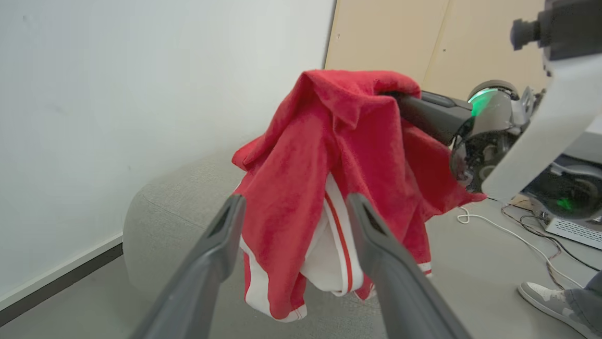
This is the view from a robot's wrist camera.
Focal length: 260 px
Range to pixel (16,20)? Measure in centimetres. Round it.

approximately 39 centimetres

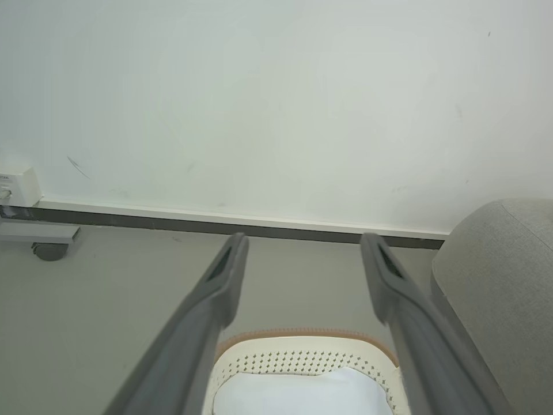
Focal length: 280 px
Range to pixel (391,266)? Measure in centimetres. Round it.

approximately 9 centimetres

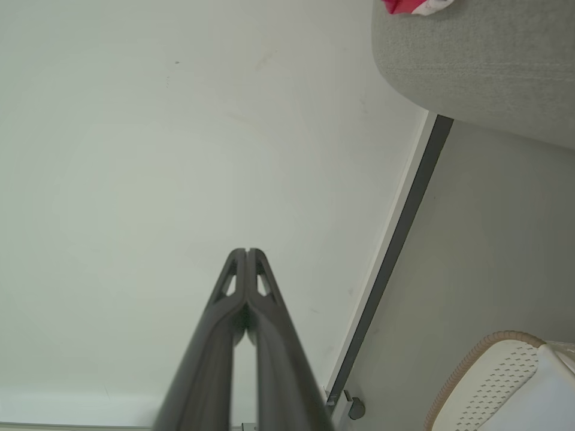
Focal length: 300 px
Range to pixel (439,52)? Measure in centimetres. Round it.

approximately 26 centimetres

